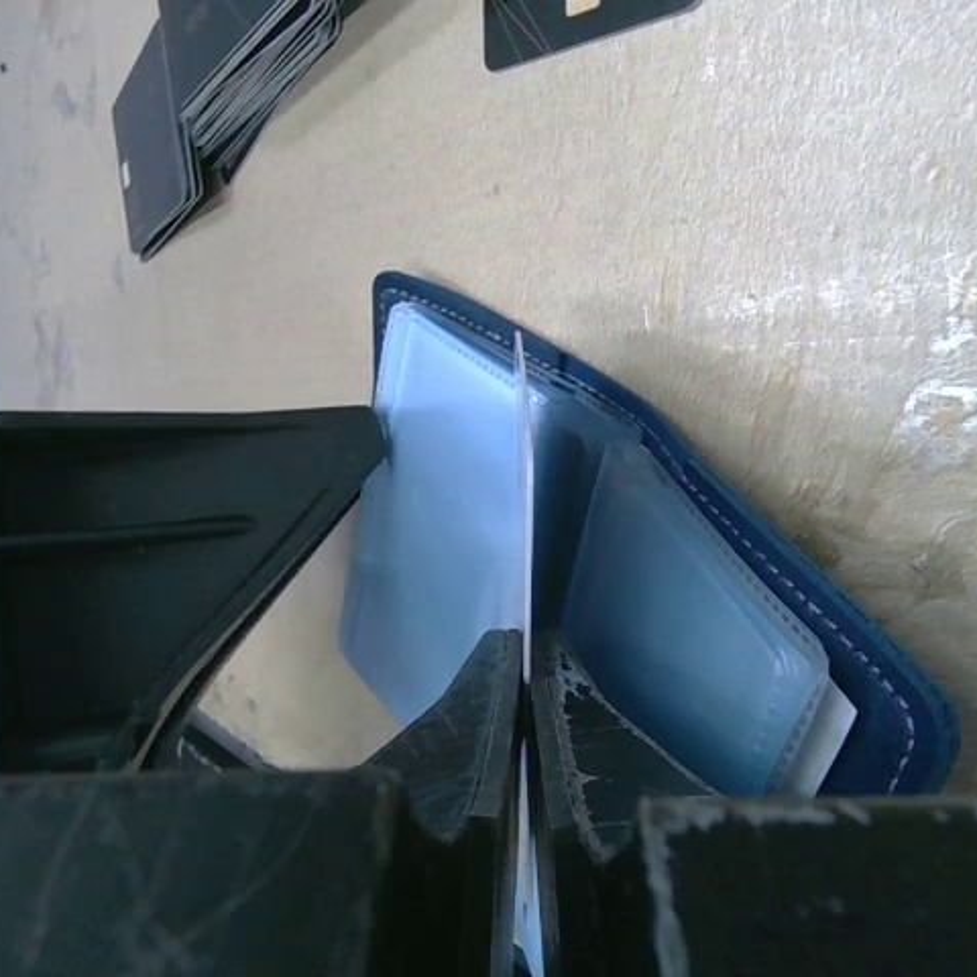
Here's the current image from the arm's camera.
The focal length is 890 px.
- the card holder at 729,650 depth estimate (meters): 0.13
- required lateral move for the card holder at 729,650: right
